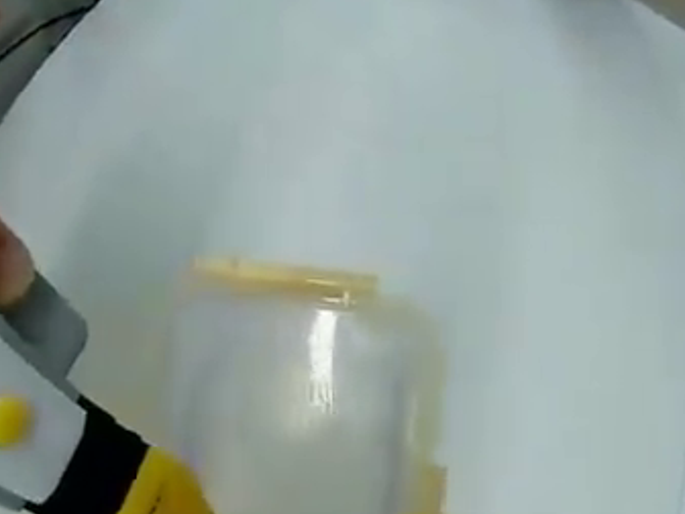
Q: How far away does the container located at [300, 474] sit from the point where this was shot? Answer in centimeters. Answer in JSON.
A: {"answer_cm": 18.5}
